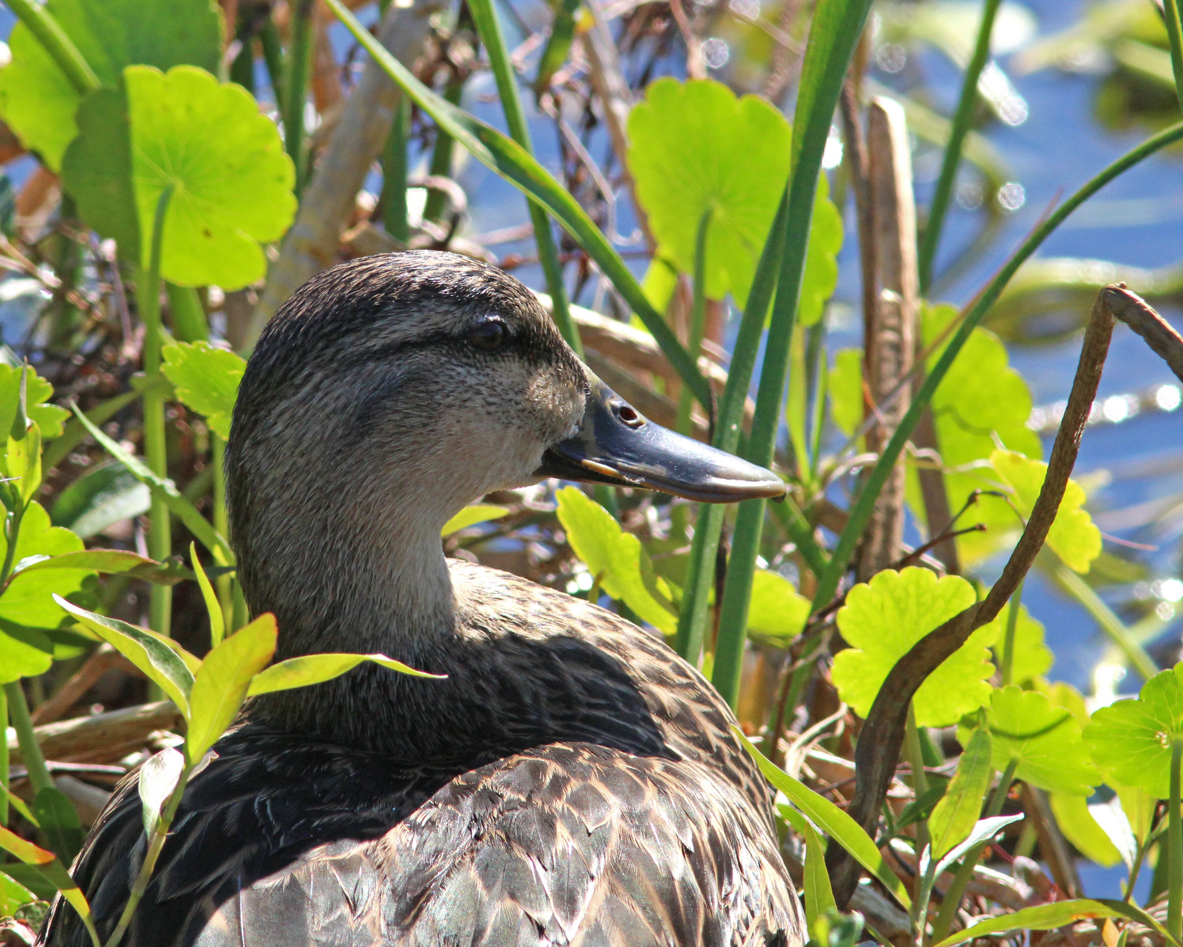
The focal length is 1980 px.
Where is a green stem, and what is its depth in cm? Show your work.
Pixel: (730, 441)
Edges: (719, 692), (787, 188)
Span in the image = sqrt((787 - 719)^2 + (692 - 188)^2) = 509 px
True span ≈ 11.3 cm
Depth = focal length * true span / span in the image = 1980 * 11.3 / 509 = 44.0 cm
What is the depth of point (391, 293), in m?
0.403
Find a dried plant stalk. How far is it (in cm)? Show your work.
Pixel: (888, 315)
Edges: (885, 567), (892, 102)
Span in the image = sqrt((892 - 885)^2 + (567 - 102)^2) = 465 px
True span ≈ 12.8 cm
Depth = focal length * true span / span in the image = 1980 * 12.8 / 465 = 54.5 cm
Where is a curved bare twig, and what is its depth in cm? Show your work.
Pixel: (982, 612)
Edges: (835, 896), (1133, 295)
Span in the image = sqrt((1133 - 835)^2 + (896 - 295)^2) = 671 px
True span ≈ 13.5 cm
Depth = focal length * true span / span in the image = 1980 * 13.5 / 671 = 39.8 cm
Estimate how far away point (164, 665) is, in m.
0.328
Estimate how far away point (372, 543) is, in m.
0.410
